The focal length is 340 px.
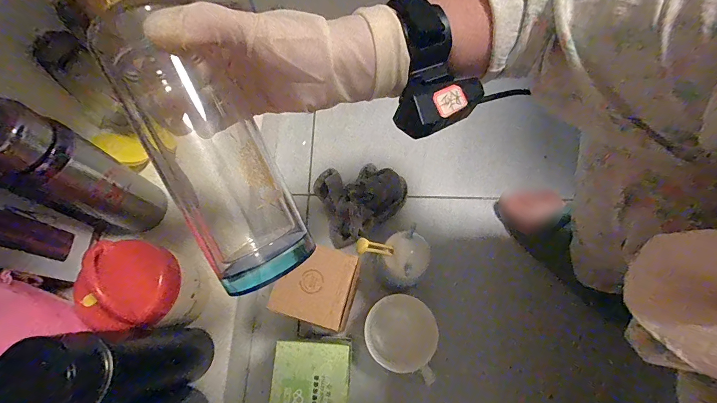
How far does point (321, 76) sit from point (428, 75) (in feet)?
0.273

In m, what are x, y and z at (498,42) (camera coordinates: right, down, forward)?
(0.105, -0.119, 0.256)

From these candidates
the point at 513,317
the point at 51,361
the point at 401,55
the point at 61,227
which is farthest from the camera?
the point at 513,317

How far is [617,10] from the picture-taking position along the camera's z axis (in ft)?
0.683

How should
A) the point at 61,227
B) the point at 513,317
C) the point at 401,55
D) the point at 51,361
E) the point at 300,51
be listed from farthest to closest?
the point at 513,317, the point at 61,227, the point at 51,361, the point at 401,55, the point at 300,51

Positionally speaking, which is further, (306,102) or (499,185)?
(499,185)

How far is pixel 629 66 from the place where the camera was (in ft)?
0.652

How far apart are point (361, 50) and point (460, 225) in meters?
0.457

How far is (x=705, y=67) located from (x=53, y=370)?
475mm

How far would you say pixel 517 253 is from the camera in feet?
1.953

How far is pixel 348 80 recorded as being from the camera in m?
0.239

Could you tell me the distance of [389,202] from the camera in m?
0.581

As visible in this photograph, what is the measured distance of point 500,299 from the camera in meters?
0.586

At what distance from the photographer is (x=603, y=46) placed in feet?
0.703

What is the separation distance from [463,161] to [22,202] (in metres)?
0.623

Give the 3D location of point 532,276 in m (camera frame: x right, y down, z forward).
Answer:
(0.296, 0.128, 0.581)

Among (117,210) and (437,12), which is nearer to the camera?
(437,12)

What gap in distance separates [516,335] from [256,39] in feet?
1.894

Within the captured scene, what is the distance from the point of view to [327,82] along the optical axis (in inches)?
9.16

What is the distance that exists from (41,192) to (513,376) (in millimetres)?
687

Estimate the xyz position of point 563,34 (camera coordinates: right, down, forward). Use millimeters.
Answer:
(140, -114, 233)

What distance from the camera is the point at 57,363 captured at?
28.2 cm

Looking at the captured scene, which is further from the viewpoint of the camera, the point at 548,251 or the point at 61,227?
the point at 548,251
